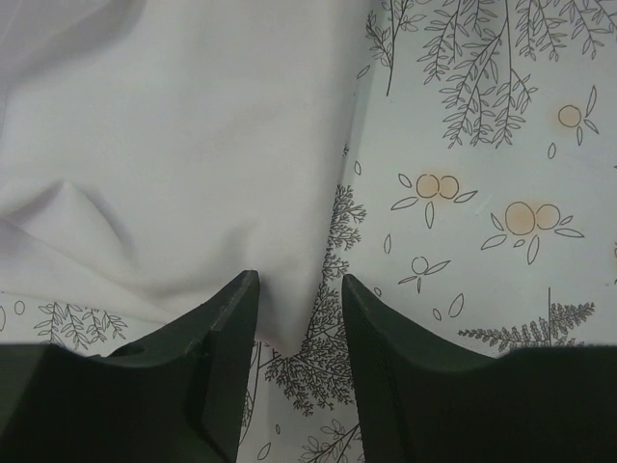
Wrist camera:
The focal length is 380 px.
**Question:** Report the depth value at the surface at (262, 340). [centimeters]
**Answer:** Approx. 15.8 cm

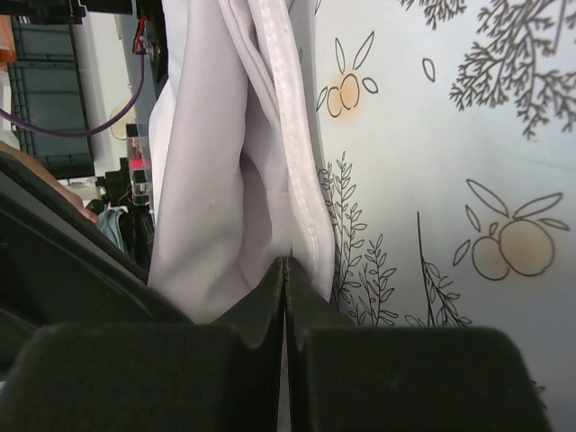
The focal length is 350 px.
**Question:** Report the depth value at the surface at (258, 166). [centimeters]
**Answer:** Approx. 13.9 cm

